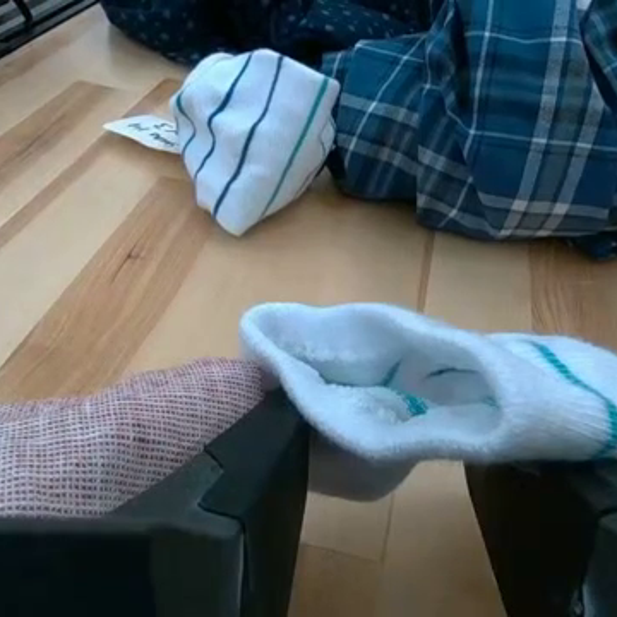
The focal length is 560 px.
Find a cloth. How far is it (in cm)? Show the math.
Location: (254, 101)
Edge pixels: (195, 195), (303, 66)
Span in pixels = √((303 − 195)² + (195 − 66)²) = 168 px
True span ≈ 7.2 cm
Distance = focal length × true span / span in pixels = 560 × 7.2 / 168 = 24.0 cm
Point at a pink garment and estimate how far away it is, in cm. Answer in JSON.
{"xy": [55, 456], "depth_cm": 8.1}
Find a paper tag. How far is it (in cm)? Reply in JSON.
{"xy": [146, 129], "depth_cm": 29.1}
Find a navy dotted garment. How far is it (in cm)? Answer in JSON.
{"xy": [189, 28], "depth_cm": 35.1}
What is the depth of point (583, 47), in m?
0.209
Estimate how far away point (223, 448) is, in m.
0.075
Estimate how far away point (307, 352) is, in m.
0.100
